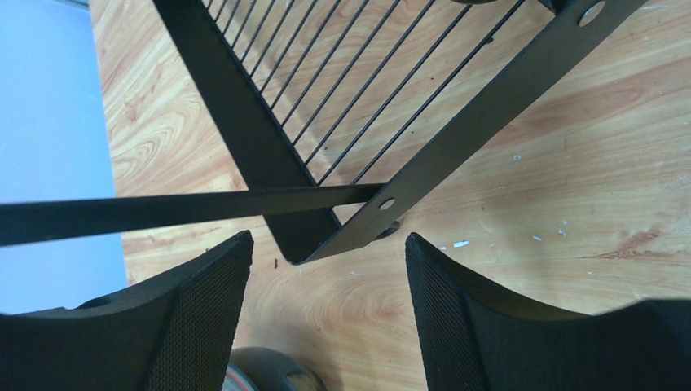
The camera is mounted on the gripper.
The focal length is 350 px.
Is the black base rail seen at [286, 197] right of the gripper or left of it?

left

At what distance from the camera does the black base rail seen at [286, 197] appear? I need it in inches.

4.5 inches

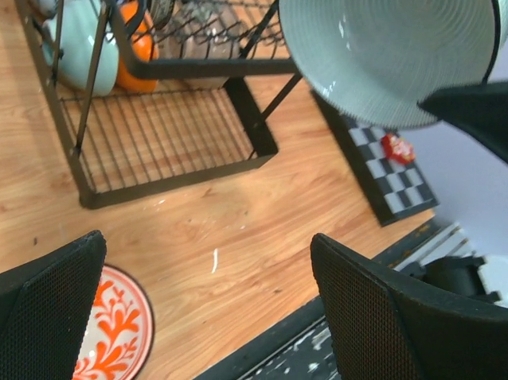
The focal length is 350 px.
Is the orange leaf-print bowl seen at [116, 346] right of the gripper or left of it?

left

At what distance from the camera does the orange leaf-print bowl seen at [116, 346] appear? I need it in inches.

13.3 inches

